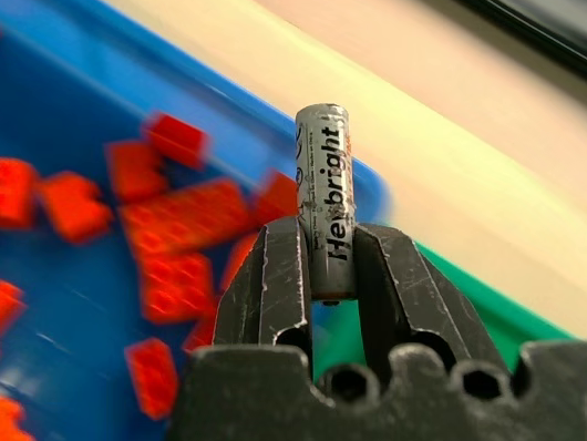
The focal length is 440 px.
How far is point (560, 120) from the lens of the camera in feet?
1.083

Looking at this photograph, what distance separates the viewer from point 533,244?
0.943 ft

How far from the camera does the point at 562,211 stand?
30.2 centimetres

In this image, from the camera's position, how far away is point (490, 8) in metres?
0.325

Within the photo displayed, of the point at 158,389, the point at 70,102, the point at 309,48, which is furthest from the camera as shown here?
the point at 309,48

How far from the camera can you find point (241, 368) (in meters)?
0.061

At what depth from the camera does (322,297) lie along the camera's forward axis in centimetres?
10.1

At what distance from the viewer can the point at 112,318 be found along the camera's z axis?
0.211 metres

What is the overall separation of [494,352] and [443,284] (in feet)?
0.046

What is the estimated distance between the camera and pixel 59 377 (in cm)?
19.7

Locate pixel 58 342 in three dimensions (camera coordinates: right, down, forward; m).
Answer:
(-0.110, 0.057, 0.202)

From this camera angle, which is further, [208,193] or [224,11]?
[224,11]

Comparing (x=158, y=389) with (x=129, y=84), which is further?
(x=129, y=84)

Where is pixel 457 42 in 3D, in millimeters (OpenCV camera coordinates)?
(127, -137, 334)

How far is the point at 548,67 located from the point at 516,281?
0.173 m

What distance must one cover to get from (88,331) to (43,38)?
0.170 metres

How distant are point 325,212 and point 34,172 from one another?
0.188 meters

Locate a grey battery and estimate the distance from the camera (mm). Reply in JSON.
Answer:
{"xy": [323, 196], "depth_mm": 112}
